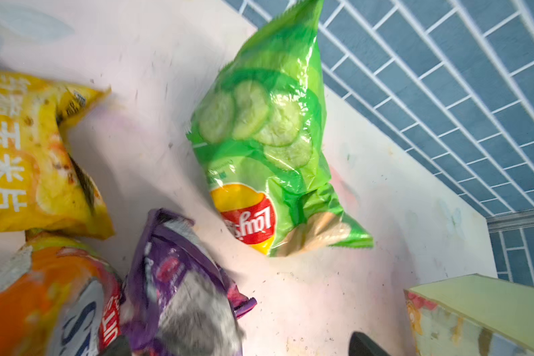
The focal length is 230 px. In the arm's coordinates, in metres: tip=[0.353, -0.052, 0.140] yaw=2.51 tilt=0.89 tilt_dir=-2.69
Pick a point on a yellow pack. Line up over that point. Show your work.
Yellow pack: pixel (4, 160)
Spot straight below the gripper: (168, 307)
Error right in the picture ≈ -0.114 m
Error up in the picture ≈ 0.086 m
Picture right, in the arm's axes = (cos(yaw), sin(yaw)) = (cos(2.51), sin(2.51)) = (-0.807, 0.590)
Picture up, in the arm's axes = (-sin(yaw), cos(yaw)) = (-0.590, -0.807)
Move = error right × picture right + error up × picture up = -0.114 × (-0.807, 0.590) + 0.086 × (-0.590, -0.807) = (0.041, -0.137) m
Goal = tip + move = (0.353, -0.052) + (0.041, -0.137) = (0.394, -0.189) m
Distance to move = √(0.041² + (-0.137)²) = 0.143 m
Already lined up (within 0.02 m)? 0.143 ≥ 0.02, so no
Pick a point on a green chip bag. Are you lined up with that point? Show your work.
Green chip bag: pixel (270, 138)
Spot straight below the gripper: (168, 307)
Error right in the picture ≈ 0.036 m
Error up in the picture ≈ 0.110 m
Picture right, in the arm's axes = (cos(yaw), sin(yaw)) = (cos(2.51), sin(2.51)) = (-0.807, 0.590)
Picture up, in the arm's axes = (-sin(yaw), cos(yaw)) = (-0.590, -0.807)
Move = error right × picture right + error up × picture up = 0.036 × (-0.807, 0.590) + 0.110 × (-0.590, -0.807) = (-0.094, -0.068) m
Goal = tip + move = (0.353, -0.052) + (-0.094, -0.068) = (0.259, -0.120) m
Distance to move = √((-0.094)² + (-0.068)²) = 0.116 m
Lined up (within 0.02 m)? 0.116 ≥ 0.02, so no
